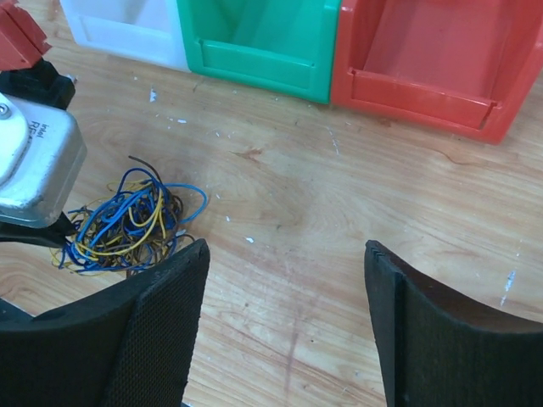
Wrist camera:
**A person stands in front of the camera, facing it. Which of their hands, right or left, is farther from the white bin at (129, 29)?**
left

**If someone looks at a mirrored copy of this photo, which side, left or right, should they search for the red bin at (441, 58)?**
left

**To push the white bin at (129, 29) off the nearer of the photo's left and right edges, which side of it do I poke, right or left?**
right

